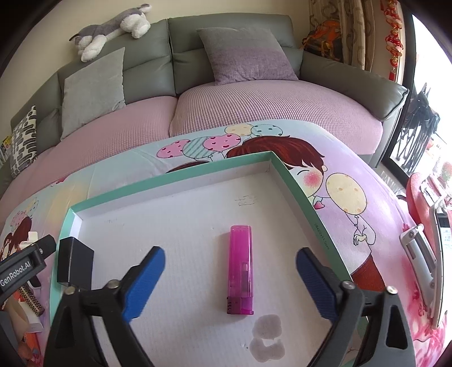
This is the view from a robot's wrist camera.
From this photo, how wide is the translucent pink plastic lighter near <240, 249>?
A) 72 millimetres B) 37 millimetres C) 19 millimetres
C
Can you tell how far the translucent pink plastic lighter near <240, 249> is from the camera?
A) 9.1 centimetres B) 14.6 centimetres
B
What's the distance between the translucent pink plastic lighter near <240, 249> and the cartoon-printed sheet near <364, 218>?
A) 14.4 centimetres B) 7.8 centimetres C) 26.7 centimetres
A
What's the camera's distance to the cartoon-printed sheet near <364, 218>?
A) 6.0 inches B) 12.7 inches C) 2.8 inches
A
